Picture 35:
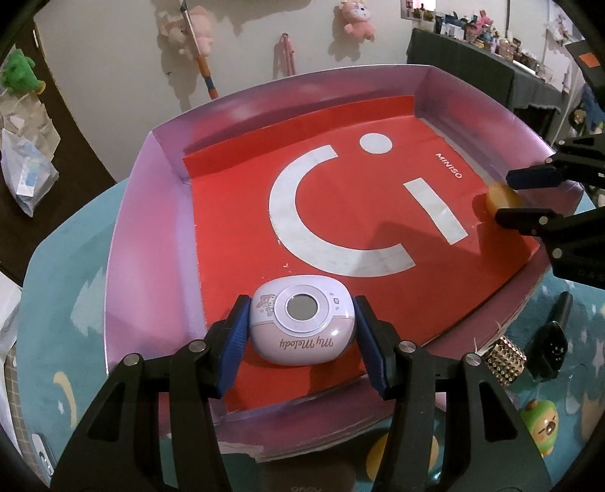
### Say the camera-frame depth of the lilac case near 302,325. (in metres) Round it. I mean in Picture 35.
0.10 m

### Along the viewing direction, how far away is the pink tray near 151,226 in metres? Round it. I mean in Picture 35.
0.13 m

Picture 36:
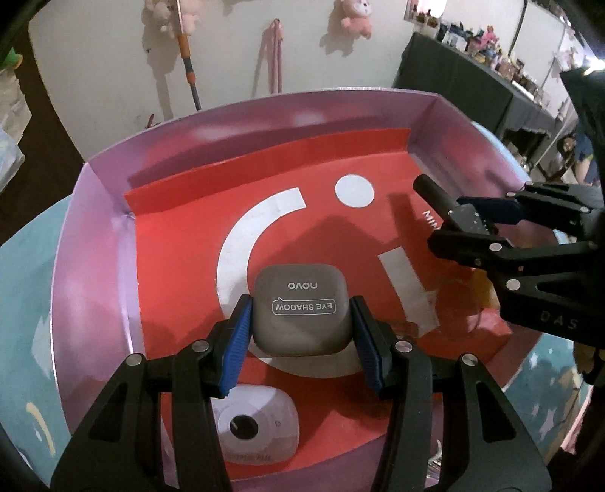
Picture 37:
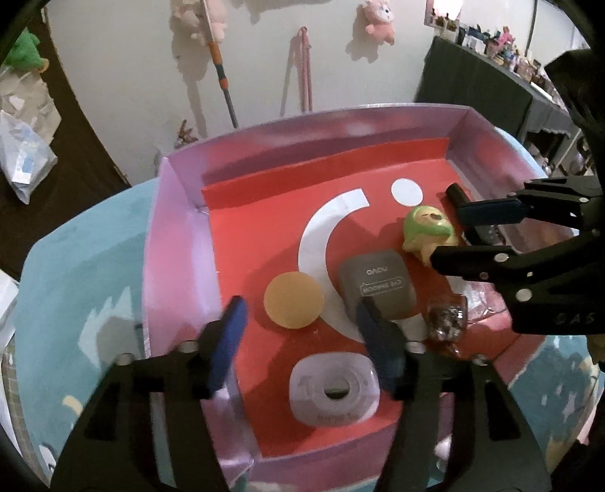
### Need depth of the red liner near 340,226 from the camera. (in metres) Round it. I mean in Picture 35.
0.16 m

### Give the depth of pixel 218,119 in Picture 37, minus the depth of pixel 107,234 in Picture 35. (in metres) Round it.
0.79 m

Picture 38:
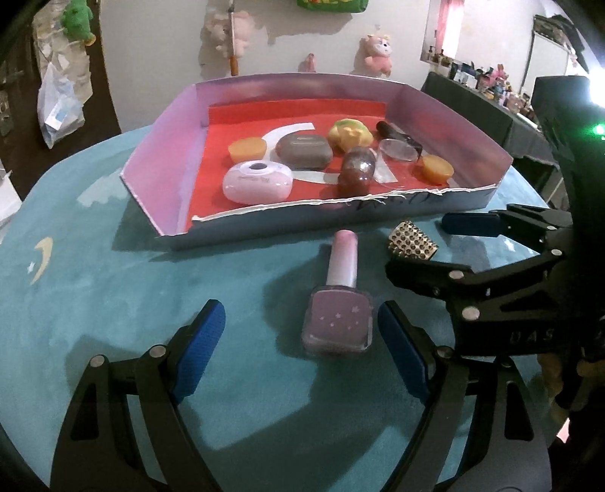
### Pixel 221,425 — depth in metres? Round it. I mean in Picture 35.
0.10 m

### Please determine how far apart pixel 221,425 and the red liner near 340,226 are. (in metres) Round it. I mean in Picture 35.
0.15 m

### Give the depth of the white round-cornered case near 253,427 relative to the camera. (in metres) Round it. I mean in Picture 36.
0.08 m

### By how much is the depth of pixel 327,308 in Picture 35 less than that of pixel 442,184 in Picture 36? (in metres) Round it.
0.10 m

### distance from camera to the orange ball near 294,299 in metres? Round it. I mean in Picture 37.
0.14 m

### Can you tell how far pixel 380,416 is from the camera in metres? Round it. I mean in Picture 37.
0.11 m

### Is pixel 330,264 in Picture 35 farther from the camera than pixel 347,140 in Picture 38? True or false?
false

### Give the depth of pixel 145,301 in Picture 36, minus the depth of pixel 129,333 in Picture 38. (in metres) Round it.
0.02 m

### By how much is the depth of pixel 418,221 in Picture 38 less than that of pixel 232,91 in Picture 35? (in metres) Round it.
0.71 m

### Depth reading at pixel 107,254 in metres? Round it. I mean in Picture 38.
0.14 m

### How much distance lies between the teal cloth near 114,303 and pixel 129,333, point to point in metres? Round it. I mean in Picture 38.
0.03 m

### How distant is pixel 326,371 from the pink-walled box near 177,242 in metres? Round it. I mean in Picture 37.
0.12 m

